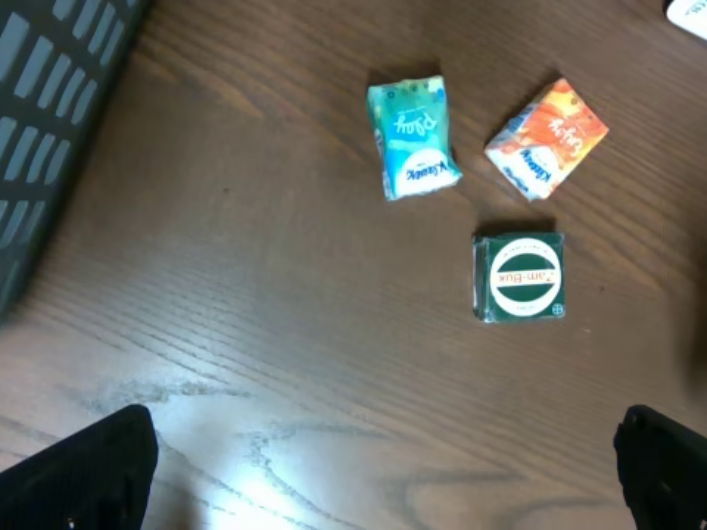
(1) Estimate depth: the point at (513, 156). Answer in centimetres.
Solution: 32.8 cm
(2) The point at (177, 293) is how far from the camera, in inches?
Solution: 13.1 in
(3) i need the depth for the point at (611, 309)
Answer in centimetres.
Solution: 37.3 cm
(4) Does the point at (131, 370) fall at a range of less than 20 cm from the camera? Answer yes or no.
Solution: no
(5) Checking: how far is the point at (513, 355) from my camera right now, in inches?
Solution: 14.4 in
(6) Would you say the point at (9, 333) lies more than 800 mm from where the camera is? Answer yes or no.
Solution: no
